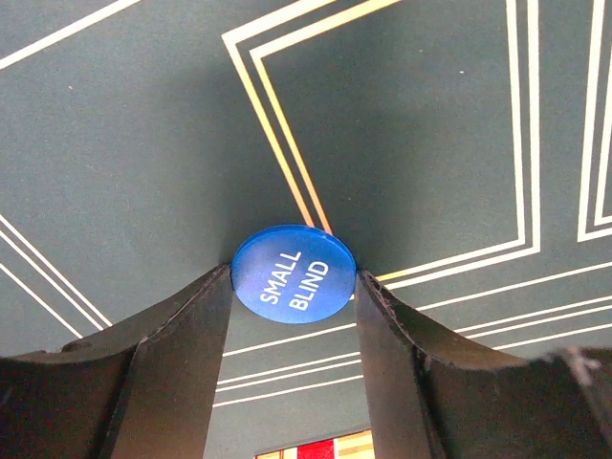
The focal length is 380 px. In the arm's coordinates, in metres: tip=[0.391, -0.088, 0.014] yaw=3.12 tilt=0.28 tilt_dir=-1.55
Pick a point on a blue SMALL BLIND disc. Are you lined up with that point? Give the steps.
Blue SMALL BLIND disc: pixel (293, 273)
Spot straight below the gripper: (291, 277)
Offset right in the picture ≈ 0.002 m
Offset up in the picture ≈ 0.005 m
Picture right, in the arm's axes = (cos(yaw), sin(yaw)) = (cos(3.12), sin(3.12)) = (-1.000, 0.022)
Picture up, in the arm's axes = (-sin(yaw), cos(yaw)) = (-0.022, -1.000)
Move = offset right · picture right + offset up · picture up = 0.002 · (-1.000, 0.022) + 0.005 · (-0.022, -1.000) = (-0.002, -0.005) m
Goal = tip + move = (0.391, -0.088) + (-0.002, -0.005) = (0.389, -0.093) m
Length of the move = √((-0.002)² + (-0.005)²) = 0.005 m
Lined up (within 0.02 m)? 0.005 < 0.02, so yes
